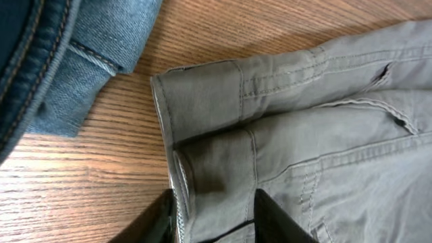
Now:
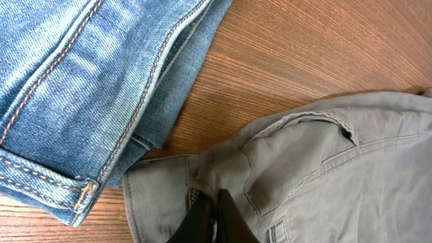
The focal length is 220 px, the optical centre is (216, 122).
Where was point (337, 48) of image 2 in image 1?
out of view
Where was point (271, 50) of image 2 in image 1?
out of view
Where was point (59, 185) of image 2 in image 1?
out of view
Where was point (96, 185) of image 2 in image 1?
moved
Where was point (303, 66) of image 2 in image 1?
out of view
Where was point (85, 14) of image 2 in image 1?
out of view
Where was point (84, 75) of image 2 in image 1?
out of view
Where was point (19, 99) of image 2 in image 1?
out of view
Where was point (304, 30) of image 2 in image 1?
out of view
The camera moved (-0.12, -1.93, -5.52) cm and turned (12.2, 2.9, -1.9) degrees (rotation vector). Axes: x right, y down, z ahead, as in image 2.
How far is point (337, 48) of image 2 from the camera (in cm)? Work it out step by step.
In image 1: out of view, so can't triangulate
Depth by eye ~ 23.3 cm
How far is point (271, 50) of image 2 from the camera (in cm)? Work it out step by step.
In image 1: out of view, so can't triangulate
Depth by eye ~ 19.3 cm
